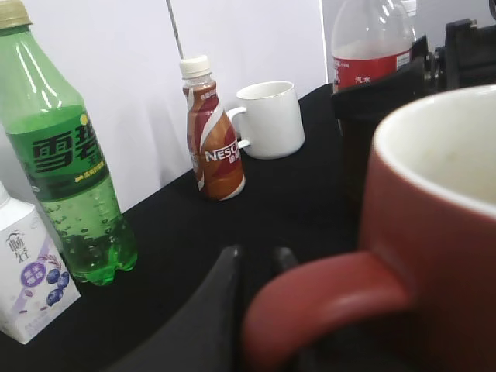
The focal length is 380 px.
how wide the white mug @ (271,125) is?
8.4 centimeters

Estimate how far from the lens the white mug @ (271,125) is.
50.5 centimeters

